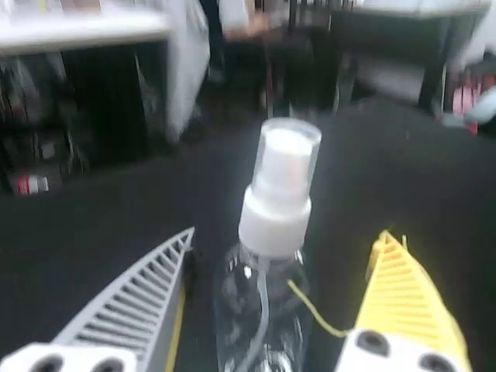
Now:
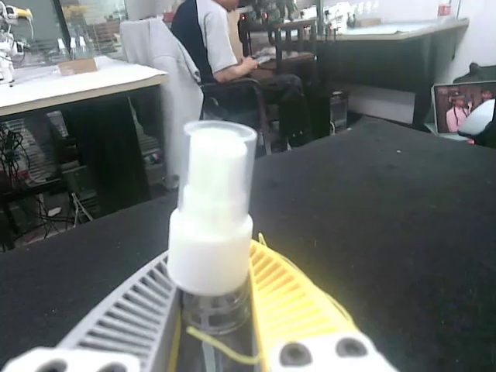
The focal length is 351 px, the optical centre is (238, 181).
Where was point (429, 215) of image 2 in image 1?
[433, 205]
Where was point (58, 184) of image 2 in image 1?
[53, 126]
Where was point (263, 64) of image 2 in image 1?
[275, 29]
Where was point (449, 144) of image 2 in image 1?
[457, 134]
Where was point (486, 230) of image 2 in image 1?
[485, 225]
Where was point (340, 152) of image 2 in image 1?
[351, 130]
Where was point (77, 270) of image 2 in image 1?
[82, 219]
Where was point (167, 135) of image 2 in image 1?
[169, 88]
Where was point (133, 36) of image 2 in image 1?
out of view
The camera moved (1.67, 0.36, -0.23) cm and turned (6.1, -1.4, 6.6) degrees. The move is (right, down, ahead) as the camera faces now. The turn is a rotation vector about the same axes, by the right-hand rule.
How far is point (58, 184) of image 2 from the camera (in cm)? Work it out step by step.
Match in image 1: (53, 126)
Lens distortion: small
With the camera's turn undone = (53, 126) rotated by (-6.1, 1.4, -6.6) degrees = (62, 185)
Shift in x = 62 − 58 = 4 px, too small to triangulate
Depth by eye ≈ 115.1 cm
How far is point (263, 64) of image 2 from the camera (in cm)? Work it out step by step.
Match in image 1: (275, 29)
Lens distortion: small
With the camera's turn undone = (275, 29) rotated by (-6.1, 1.4, -6.6) degrees = (267, 68)
Shift in x = 267 − 263 = 4 px, too small to triangulate
Depth by eye ≈ 140.3 cm
